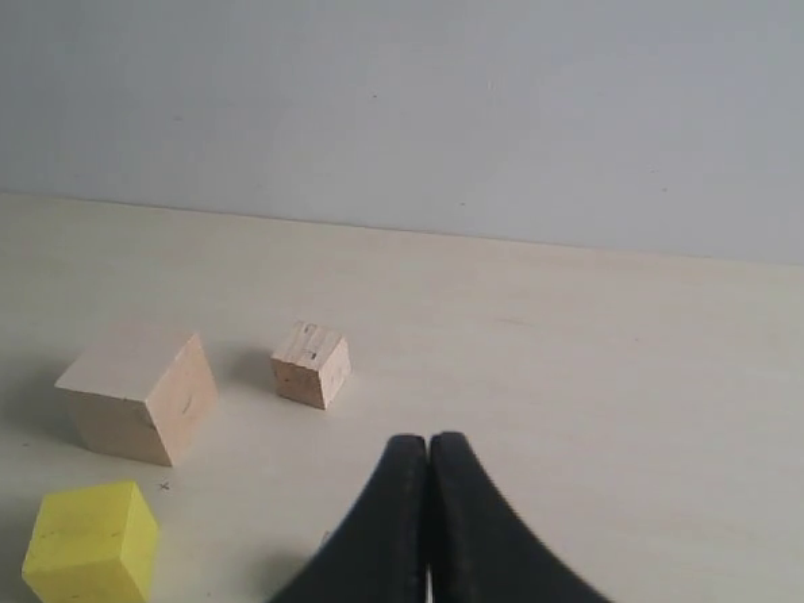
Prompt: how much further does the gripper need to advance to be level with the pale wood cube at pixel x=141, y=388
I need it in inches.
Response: 13.7 in.

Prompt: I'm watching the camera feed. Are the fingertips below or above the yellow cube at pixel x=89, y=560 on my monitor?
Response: Above.

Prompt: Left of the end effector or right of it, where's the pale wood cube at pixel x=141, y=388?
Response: Left.

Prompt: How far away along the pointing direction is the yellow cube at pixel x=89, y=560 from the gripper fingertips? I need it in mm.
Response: 236 mm.

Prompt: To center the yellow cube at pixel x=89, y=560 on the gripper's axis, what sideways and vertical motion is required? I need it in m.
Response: Left: 0.204 m, down: 0.225 m.

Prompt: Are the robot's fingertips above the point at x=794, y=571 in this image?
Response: Yes.

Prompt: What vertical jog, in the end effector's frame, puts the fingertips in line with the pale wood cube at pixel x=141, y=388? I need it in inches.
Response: Down: 6.5 in.

